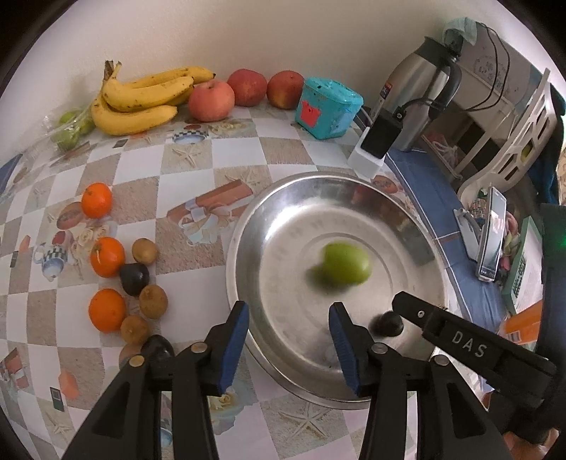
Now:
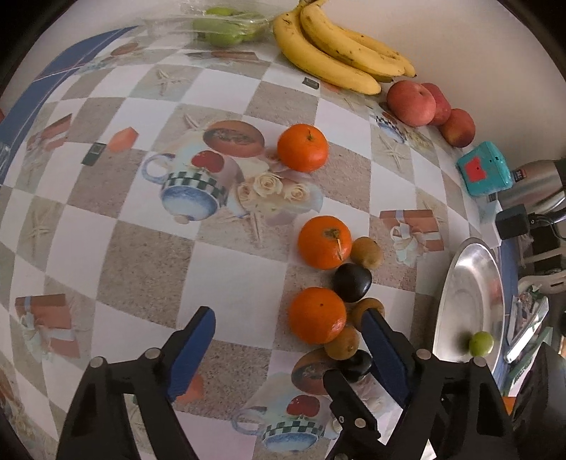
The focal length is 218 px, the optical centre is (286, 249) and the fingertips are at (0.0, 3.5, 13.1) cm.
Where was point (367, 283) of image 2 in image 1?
[137, 274]
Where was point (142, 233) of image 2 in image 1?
[37, 294]
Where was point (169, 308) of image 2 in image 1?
[52, 333]
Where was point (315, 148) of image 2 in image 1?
[94, 198]
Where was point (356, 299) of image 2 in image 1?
[137, 291]
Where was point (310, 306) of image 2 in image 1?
[93, 303]
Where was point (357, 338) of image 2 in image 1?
[145, 324]
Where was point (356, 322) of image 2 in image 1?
[143, 311]
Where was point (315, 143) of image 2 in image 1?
[93, 195]
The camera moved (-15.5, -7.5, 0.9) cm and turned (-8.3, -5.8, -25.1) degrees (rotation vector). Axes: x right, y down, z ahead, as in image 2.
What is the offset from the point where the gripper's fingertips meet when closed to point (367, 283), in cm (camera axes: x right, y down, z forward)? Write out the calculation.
Match in image 1: (137, 274)
Lens distortion: too large to triangulate
Depth ≈ 14.4 cm
Right of the camera ≈ 5.6 cm
Down from the camera ≈ 2.4 cm
Offset = (right, down, depth) - fingertips = (5.6, 2.4, 14.4) - (0.0, 3.5, 13.1) = (5.6, -1.1, 1.3) cm
If I closed now, would that point be between the fingertips? no
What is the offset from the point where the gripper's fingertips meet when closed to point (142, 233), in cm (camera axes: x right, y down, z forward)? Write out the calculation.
Match in image 1: (37, 294)
Lens distortion: too large to triangulate
Depth ≈ 12.6 cm
Right of the camera ≈ -10.0 cm
Down from the camera ≈ -1.1 cm
Offset = (right, down, depth) - fingertips = (-10.0, -1.1, 12.6) - (0.0, 3.5, 13.1) = (-10.0, -4.6, -0.5) cm
If I closed now, would that point be between the fingertips? no
